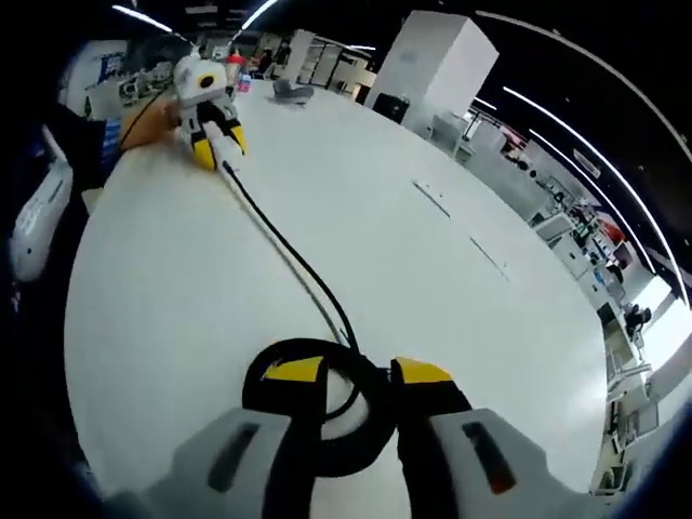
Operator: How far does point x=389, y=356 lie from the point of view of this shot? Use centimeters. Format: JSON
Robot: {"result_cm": 17.3}
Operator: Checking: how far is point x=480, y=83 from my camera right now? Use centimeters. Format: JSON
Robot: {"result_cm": 231.5}
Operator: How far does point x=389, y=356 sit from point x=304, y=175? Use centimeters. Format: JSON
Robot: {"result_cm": 27.9}
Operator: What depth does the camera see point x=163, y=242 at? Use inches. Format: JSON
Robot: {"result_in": 6.2}
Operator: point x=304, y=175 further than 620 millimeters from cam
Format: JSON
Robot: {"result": false}
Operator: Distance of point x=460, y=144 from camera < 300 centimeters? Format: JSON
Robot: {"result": true}
